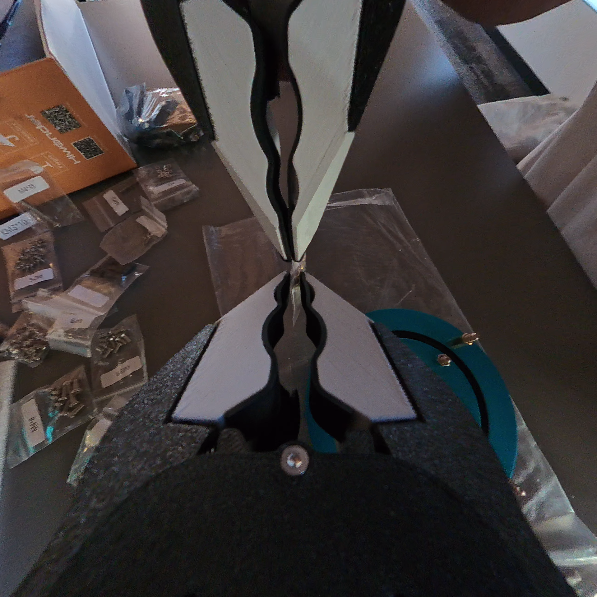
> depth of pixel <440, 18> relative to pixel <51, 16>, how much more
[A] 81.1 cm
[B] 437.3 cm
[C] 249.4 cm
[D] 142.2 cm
[D] 142.2 cm
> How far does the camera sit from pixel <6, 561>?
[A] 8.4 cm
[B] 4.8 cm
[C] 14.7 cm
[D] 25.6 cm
[C] 14.7 cm
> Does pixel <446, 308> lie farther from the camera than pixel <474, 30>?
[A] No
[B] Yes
[A] No
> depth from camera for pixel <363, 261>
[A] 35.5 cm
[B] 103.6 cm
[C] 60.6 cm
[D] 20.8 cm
[D] 20.8 cm
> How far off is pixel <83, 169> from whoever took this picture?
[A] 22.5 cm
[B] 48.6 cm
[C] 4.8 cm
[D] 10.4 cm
[A] 22.5 cm
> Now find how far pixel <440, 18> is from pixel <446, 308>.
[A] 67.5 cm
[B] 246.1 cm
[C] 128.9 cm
[B] 246.1 cm
